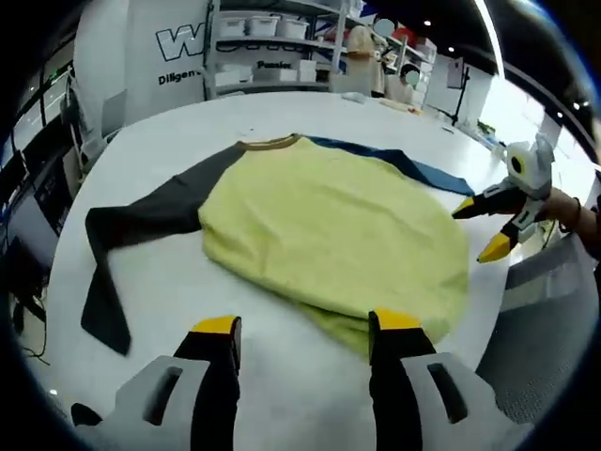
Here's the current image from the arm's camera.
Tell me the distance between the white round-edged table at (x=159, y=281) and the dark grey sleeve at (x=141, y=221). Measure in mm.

roughly 76 millimeters

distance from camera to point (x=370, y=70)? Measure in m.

roughly 1.241 meters

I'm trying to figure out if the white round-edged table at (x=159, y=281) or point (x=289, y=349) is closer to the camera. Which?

point (x=289, y=349)

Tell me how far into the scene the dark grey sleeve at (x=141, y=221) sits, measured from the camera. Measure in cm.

roughly 17.0 centimeters

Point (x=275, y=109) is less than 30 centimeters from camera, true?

no

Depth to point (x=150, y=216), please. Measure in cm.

roughly 18.0 centimeters

